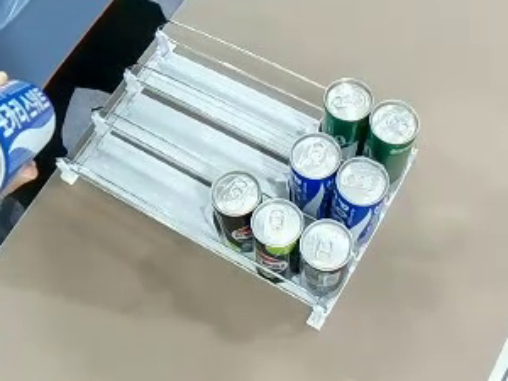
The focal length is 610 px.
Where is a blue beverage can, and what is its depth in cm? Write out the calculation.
Pixel: (315, 154)
Endpoints: (290, 167), (332, 179)
Size in pixels = √((332 - 290)² + (179 - 167)²) = 44 px
Actual size ≈ 4.3 cm
Distance from the camera = focal length · actual size / size in pixels = 610 · 4.3 / 44 = 59.6 cm
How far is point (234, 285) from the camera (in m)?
0.697
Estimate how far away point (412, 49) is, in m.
0.772
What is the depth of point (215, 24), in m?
0.837
